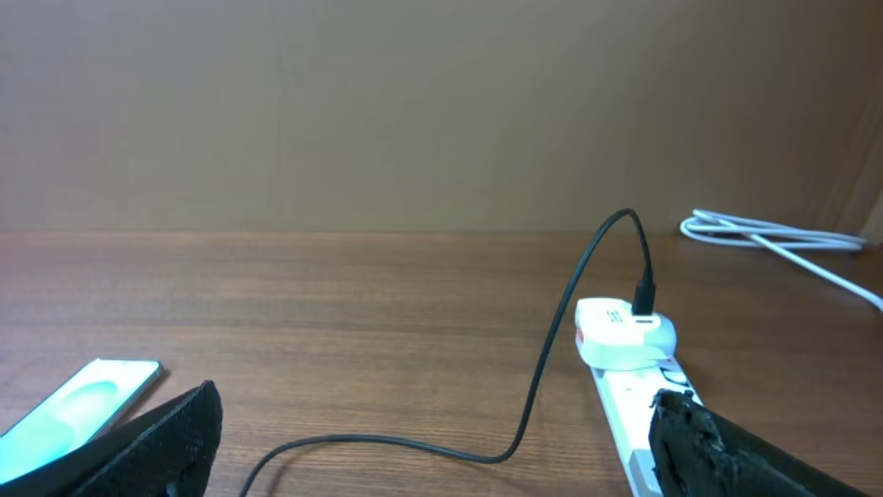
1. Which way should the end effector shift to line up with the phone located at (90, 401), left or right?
left
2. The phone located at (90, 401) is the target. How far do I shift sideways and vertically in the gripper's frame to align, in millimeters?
left by 268 millimeters; down by 178 millimeters
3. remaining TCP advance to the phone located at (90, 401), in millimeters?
188 millimeters
